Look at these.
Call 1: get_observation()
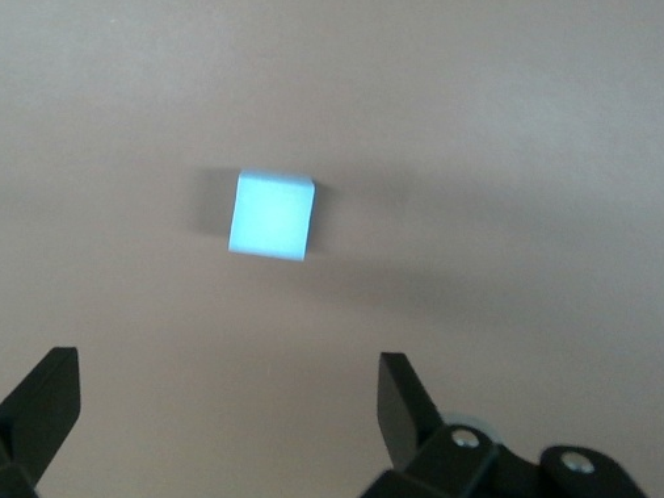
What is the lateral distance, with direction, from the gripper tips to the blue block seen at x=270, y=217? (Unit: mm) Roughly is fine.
17 mm to the right
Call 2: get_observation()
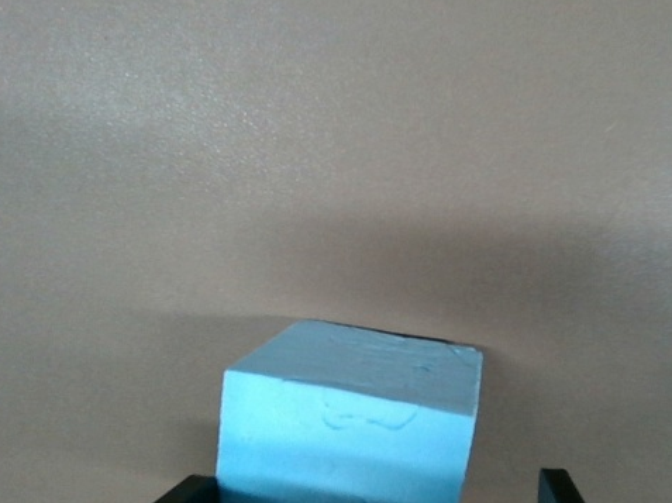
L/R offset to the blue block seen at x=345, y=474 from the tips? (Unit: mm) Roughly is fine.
6 mm to the left
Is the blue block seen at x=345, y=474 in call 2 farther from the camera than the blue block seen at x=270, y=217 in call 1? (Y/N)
N
